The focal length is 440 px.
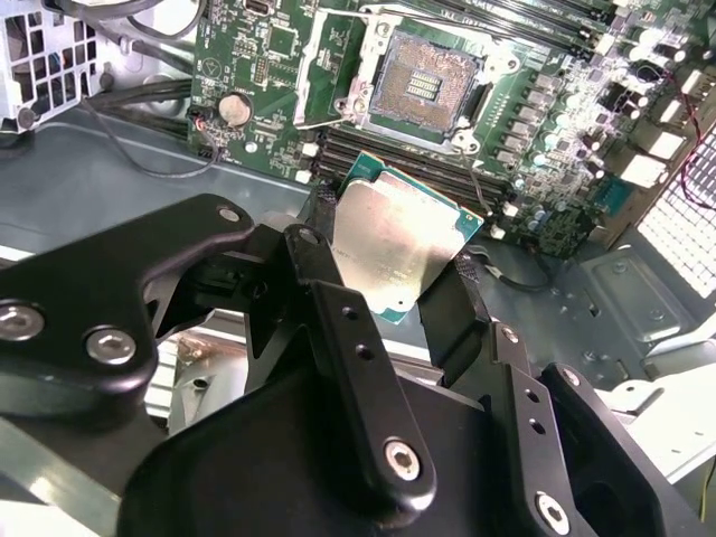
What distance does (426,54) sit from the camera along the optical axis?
0.879ft

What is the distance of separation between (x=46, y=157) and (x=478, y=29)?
0.268 m

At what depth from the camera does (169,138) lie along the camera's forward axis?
0.319 m

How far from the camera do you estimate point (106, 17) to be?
20.0 cm

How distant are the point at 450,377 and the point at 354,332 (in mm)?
51

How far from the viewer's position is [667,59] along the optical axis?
0.869ft

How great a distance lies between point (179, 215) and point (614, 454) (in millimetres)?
108

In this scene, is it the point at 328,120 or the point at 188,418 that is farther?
the point at 188,418

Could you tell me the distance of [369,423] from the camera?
0.066 m

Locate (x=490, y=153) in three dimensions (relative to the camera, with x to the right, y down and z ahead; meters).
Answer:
(0.093, -0.078, 0.306)

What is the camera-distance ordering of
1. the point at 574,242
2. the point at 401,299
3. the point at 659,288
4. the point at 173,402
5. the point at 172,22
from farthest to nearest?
the point at 173,402
the point at 574,242
the point at 172,22
the point at 659,288
the point at 401,299

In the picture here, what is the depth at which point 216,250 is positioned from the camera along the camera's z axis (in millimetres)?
97

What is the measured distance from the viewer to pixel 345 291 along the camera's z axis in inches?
3.68

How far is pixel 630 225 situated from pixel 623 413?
0.133m

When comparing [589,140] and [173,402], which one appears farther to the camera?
[173,402]

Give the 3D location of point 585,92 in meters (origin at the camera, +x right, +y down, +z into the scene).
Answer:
(0.146, -0.111, 0.280)

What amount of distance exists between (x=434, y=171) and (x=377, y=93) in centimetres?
6.8

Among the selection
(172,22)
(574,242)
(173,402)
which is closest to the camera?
(172,22)

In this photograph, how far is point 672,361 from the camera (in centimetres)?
22.2

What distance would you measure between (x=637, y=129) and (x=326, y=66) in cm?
20.7

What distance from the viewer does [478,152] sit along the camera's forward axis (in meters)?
0.306

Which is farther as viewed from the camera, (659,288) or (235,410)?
(659,288)

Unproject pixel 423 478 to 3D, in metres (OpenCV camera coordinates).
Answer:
(0.009, 0.030, 0.062)
